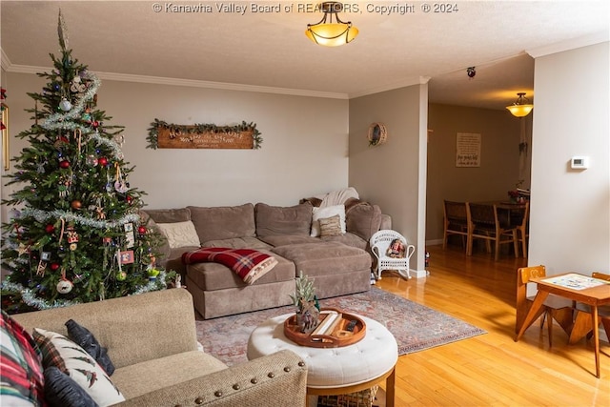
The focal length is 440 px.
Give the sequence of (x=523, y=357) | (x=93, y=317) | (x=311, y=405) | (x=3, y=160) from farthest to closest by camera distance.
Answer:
(x=3, y=160)
(x=523, y=357)
(x=311, y=405)
(x=93, y=317)

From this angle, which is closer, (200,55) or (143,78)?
(200,55)

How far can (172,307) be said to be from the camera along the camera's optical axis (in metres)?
2.17

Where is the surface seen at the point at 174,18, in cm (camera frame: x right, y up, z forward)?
(-89, 126, 300)

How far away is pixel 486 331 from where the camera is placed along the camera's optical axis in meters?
3.56

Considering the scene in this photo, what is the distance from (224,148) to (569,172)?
377 cm

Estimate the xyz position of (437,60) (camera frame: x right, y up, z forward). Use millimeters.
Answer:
(1280, 1386, 4266)

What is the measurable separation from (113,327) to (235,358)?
47.8 inches

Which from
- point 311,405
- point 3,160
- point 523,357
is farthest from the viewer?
point 3,160

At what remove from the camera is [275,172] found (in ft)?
19.6

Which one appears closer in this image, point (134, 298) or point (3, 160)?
point (134, 298)

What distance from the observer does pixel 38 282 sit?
2537 millimetres

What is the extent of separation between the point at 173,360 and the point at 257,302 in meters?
2.00

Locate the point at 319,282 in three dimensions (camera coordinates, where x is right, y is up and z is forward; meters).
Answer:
(0.15, -0.78, 4.34)

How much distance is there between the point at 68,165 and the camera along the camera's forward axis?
254 centimetres

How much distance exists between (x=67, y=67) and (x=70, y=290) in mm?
1308

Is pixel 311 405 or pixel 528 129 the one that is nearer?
pixel 311 405

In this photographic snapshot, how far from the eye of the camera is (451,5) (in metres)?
2.78

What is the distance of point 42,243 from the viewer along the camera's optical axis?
2.44 meters

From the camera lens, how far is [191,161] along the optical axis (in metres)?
5.40

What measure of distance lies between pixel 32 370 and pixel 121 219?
1.62 metres

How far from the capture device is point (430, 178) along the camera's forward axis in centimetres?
724

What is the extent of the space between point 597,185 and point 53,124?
386 cm
